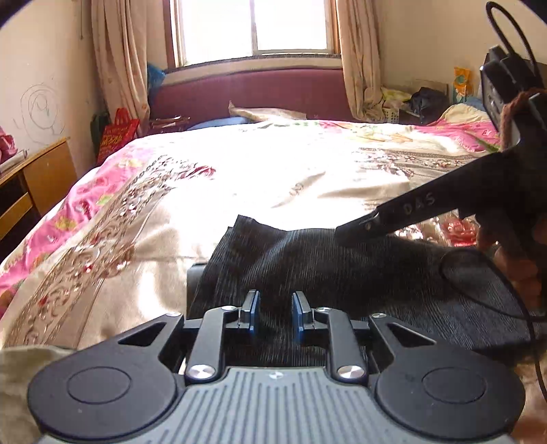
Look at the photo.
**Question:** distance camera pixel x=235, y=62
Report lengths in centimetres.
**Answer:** approximately 170.0 cm

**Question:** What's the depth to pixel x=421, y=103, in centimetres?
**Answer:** approximately 124.4 cm

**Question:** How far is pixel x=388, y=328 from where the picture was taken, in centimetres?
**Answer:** approximately 8.1 cm

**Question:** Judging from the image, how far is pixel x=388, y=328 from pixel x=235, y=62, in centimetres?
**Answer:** approximately 219.7 cm

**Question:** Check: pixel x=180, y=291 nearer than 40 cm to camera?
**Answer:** yes

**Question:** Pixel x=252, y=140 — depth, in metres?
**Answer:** approximately 0.815 m

